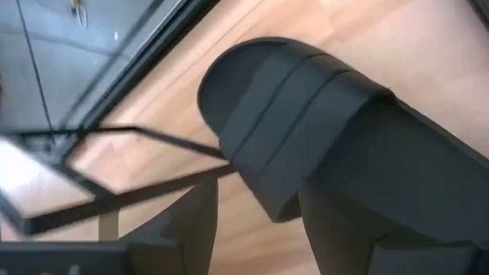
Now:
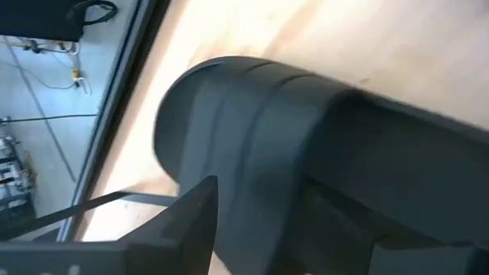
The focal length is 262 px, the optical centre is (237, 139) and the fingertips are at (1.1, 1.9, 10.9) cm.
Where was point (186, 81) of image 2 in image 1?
[252, 48]
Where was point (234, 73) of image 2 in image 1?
[297, 55]
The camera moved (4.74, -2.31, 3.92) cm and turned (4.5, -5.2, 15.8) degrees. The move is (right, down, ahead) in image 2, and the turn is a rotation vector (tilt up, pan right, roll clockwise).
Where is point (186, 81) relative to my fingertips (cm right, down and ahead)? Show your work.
Match in image 1: (252, 48)
Lens distortion: small
Without the rotation = (252, 48) rotated by (-4.5, 5.2, -15.8) degrees = (253, 66)
Disparity in x = 253 - 186 = 67 px
Pixels from centre = 253 - 237 = 16 px
Depth = (focal length * move right - pixels from centre * move ahead) / disparity = (262 * 4.74 - 16 * 3.92) / 67 = (1241.88 - 62.72) / 67 = 1179.16 / 67 = 17.6 cm
Right of the camera = (x - centre x) * depth / focal length = (186 - 237) * 17.6 / 262 = -3.4 cm
Down from the camera = (y - centre y) * depth / focal length = (81 - 139) * 17.6 / 262 = -3.9 cm
Offset = (right, down, depth) - fingertips = (-3.4, -3.9, 17.6) - (1.1, 1.9, 10.9) = (-4.5, -5.8, 6.7) cm
Between the fingers? no
